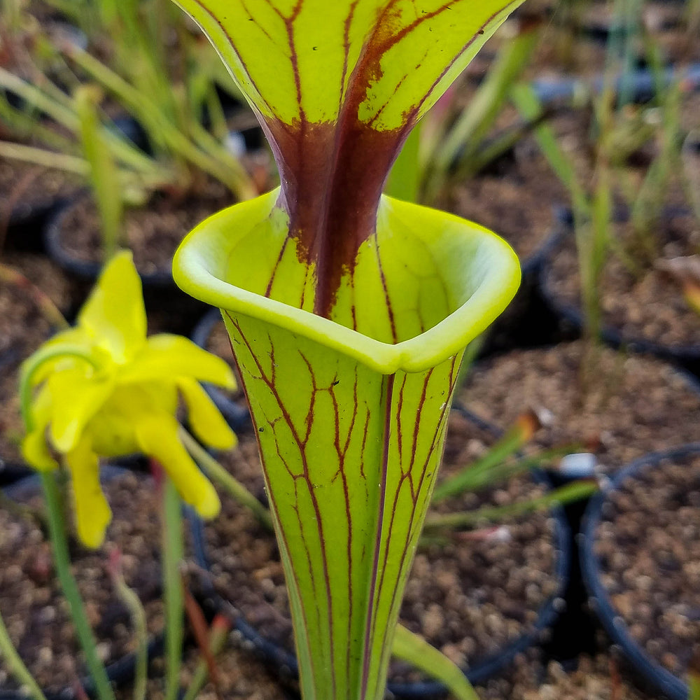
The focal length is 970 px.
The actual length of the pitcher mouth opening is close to three inches.
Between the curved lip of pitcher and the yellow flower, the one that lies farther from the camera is the yellow flower.
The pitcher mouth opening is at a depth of seven inches.
